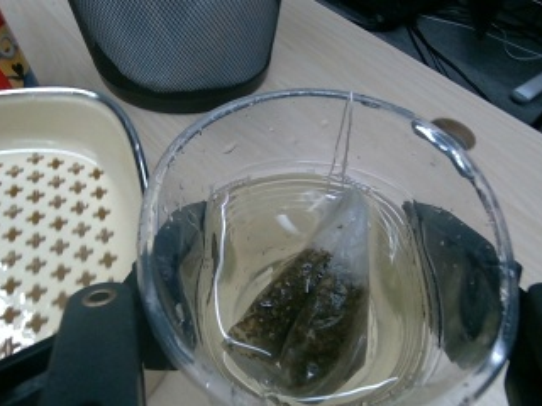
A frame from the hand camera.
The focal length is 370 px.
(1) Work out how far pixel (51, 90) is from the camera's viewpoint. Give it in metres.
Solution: 0.177 m
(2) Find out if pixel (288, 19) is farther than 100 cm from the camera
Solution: No
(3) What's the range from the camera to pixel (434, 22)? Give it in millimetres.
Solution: 1724 mm
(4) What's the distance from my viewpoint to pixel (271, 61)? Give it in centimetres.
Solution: 42.5 cm
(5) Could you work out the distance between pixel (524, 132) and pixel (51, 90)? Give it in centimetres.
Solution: 43.3 cm
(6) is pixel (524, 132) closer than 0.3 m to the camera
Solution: No
